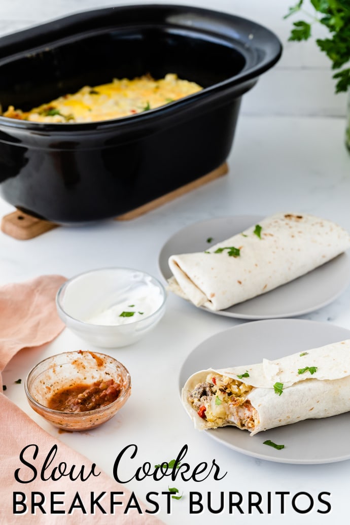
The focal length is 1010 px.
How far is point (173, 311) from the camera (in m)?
0.927
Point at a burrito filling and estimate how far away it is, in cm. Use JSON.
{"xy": [224, 403], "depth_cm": 77.3}
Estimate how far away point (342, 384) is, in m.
0.779
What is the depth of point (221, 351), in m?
0.844
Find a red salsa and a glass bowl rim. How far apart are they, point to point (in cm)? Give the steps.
Red salsa: pixel (85, 396), depth ≈ 79.6 cm
Glass bowl rim: pixel (108, 326), depth ≈ 84.8 cm
Difference across the image ≈ 5.4 cm
Depth difference = 84.8 - 79.6 = 5.2 cm
Distance = sqrt(difference across the image^2 + depth difference^2) = sqrt(5.4^2 + 5.2^2) = 7.5 cm
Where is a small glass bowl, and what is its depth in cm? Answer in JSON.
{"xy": [106, 298], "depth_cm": 90.7}
